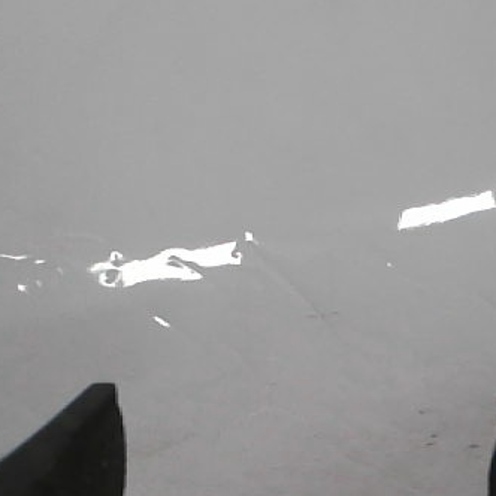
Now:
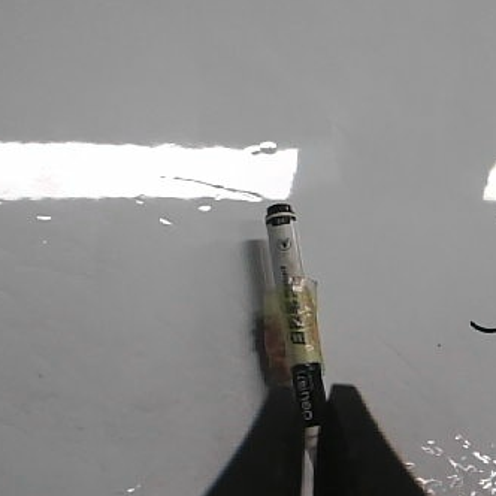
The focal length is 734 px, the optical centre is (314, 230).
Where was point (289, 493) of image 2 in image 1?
on the gripper
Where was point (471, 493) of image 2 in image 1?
out of view
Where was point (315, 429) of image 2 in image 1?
on the gripper
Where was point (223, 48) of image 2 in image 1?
out of view
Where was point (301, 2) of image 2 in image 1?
out of view
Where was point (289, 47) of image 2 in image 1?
out of view
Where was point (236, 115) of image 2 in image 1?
out of view
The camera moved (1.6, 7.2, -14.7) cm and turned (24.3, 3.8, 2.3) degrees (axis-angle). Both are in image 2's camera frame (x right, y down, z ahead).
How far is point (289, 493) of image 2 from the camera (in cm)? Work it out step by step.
Same point in image 1: it moves with the camera, so can't triangulate
Estimated depth ≈ 8.2 cm
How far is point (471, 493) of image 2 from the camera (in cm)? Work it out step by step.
Same point in image 1: out of view, so can't triangulate
Estimated depth ≈ 38.8 cm
